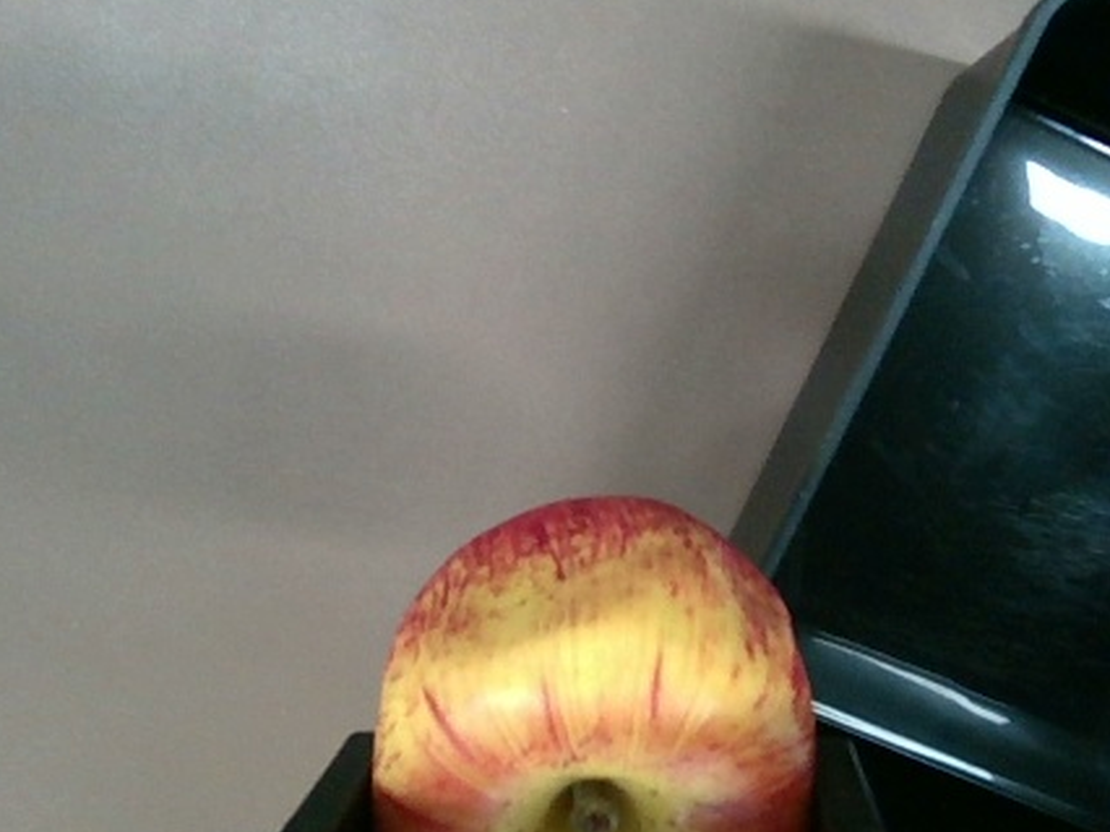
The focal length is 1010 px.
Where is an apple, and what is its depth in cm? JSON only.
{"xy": [592, 773], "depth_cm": 13.2}
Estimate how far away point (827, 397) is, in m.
0.265
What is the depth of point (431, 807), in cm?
13.1
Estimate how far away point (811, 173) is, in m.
0.320
